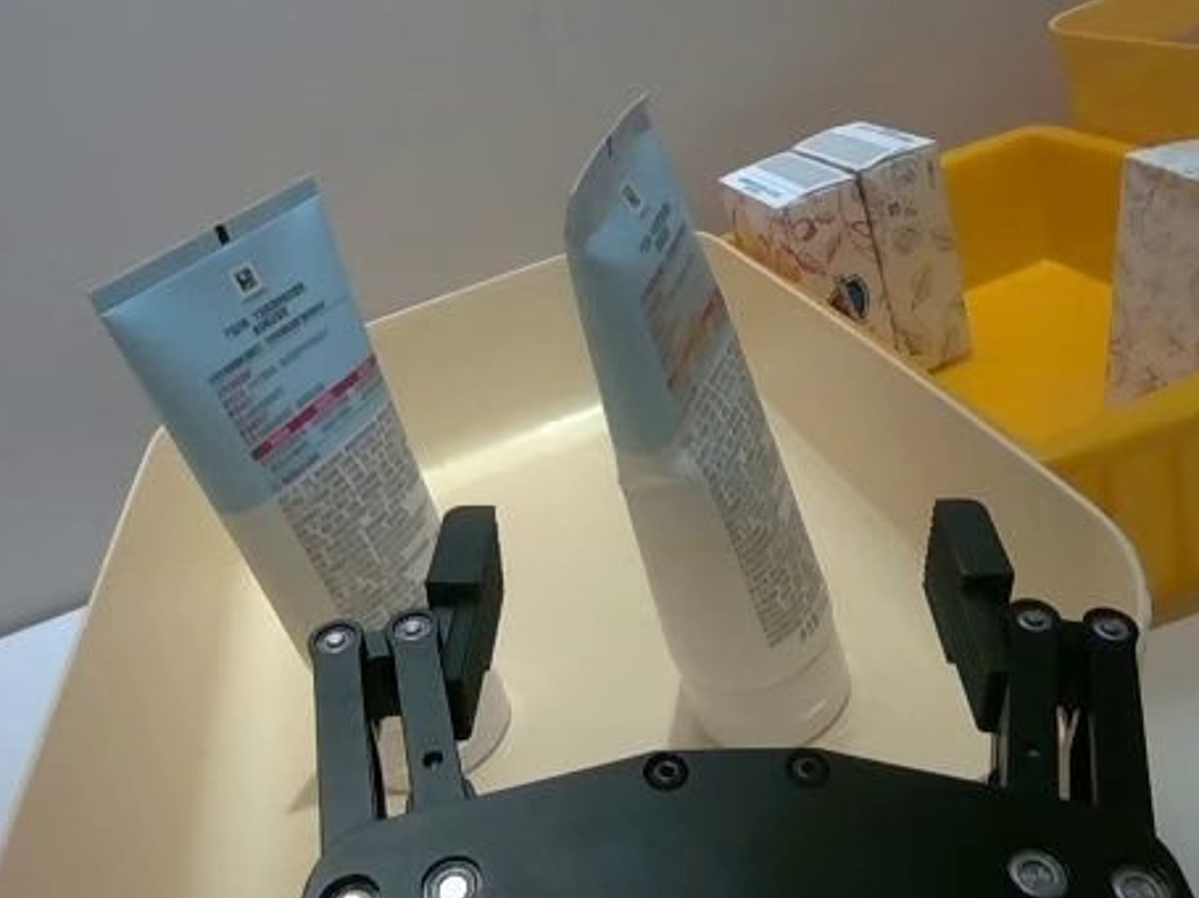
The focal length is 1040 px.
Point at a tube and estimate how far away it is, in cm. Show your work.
Position in the image: (291, 406)
Edge pixels: (196, 477), (386, 379)
Apparent size = sqrt((386 - 196)^2 + (477 - 379)^2) = 214 px
True size: about 6.0 cm
Distance from the camera = focal length * true size / apparent size = 1040 * 6.0 / 214 = 29.2 cm
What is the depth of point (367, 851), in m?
0.116
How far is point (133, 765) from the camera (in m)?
0.286
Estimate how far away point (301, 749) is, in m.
0.346
